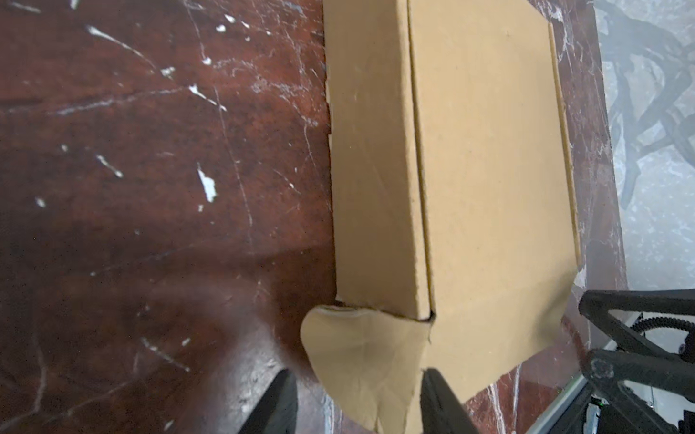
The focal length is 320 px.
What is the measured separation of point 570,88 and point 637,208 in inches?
10.50

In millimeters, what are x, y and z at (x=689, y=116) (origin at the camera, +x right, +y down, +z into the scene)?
(504, -139, 446)

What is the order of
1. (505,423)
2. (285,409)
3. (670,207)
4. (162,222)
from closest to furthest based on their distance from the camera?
(285,409) → (162,222) → (505,423) → (670,207)

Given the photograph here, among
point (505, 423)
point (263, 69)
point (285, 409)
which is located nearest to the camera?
point (285, 409)

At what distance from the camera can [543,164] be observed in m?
0.184

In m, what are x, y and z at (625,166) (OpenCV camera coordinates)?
(0.458, -0.078, 0.507)

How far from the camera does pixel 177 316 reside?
11.0cm

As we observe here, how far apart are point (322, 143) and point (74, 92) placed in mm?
87

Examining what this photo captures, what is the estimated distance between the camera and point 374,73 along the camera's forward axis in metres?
0.125

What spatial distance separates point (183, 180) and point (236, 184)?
0.018 metres

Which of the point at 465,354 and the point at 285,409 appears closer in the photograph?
the point at 285,409

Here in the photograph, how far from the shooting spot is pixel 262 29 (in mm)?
135

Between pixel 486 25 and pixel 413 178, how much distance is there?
100 millimetres

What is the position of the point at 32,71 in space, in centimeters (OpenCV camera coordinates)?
(-8.8, -3.8, 9.2)

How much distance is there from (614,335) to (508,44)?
0.178m

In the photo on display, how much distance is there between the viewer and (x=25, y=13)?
0.092 meters

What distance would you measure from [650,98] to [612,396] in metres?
0.536

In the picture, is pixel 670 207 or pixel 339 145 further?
pixel 670 207

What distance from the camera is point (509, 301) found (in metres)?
0.148

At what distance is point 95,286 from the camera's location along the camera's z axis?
0.098 meters

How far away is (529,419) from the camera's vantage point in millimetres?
252

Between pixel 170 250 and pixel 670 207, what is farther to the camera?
pixel 670 207

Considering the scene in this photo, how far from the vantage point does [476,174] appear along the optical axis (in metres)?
0.136
